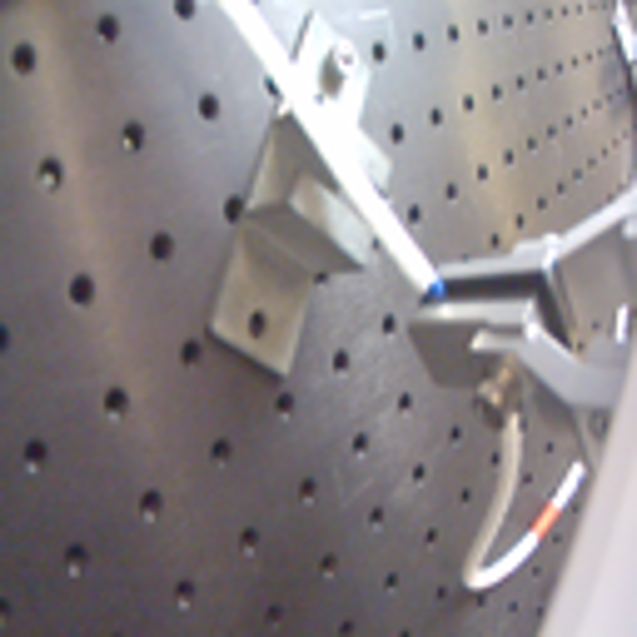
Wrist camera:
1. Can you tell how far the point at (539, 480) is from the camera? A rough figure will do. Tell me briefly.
Somewhere near 27 cm.
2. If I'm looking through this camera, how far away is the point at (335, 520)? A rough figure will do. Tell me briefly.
The camera is 18 cm from the point at (335, 520).
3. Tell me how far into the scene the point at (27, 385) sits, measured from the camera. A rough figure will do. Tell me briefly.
Around 12 cm.
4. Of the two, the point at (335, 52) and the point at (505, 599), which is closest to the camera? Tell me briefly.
The point at (335, 52) is closer.
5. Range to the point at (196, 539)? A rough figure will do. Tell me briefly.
Approximately 15 cm.
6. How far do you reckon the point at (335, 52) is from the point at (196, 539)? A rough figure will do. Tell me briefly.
The distance is about 13 cm.
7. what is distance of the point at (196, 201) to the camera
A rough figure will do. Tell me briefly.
15 cm, roughly.
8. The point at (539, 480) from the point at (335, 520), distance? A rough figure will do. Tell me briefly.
15 cm
